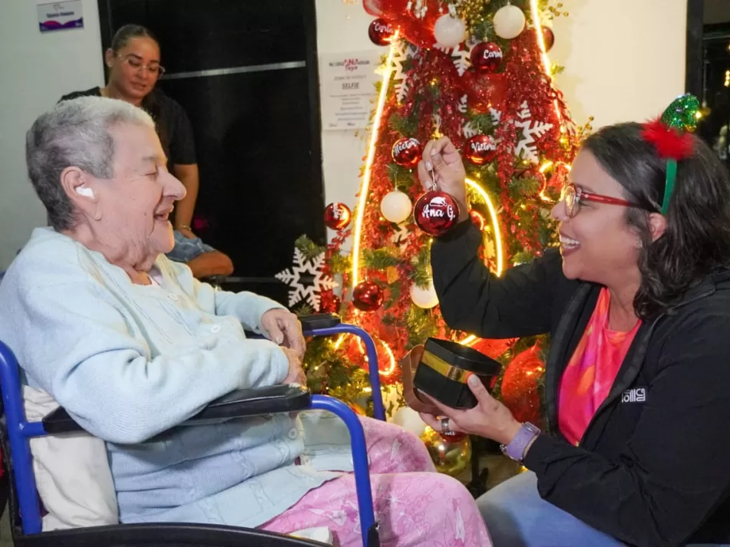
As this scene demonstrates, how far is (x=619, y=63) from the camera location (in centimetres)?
272

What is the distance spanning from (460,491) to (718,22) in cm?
538

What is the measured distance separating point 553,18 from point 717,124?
3687mm

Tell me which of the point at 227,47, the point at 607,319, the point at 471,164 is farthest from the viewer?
the point at 227,47

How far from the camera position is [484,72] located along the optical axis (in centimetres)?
222

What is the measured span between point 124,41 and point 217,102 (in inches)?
28.5

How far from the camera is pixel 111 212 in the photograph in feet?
4.36

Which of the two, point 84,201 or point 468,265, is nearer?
point 84,201

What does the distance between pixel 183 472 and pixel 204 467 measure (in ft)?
0.13

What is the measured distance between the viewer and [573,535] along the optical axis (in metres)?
1.39

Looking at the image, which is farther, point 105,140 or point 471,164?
point 471,164

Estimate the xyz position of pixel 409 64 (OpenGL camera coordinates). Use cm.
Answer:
(16, 74, -236)

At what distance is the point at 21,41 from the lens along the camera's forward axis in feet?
12.5

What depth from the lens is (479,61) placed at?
219 cm

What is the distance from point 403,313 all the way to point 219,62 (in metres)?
1.91

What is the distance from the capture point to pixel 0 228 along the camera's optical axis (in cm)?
401

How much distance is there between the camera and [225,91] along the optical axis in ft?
11.7

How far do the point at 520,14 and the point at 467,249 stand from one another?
95 cm

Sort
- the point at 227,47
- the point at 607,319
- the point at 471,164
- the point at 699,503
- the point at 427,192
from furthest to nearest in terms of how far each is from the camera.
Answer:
the point at 227,47 > the point at 471,164 > the point at 427,192 > the point at 607,319 > the point at 699,503

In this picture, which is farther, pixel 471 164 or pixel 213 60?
pixel 213 60

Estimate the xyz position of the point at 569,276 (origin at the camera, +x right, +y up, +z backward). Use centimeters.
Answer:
(46, -1, -147)

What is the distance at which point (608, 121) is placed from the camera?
9.11ft

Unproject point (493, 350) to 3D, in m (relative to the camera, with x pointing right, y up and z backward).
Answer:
(0.46, -0.28, -2.39)
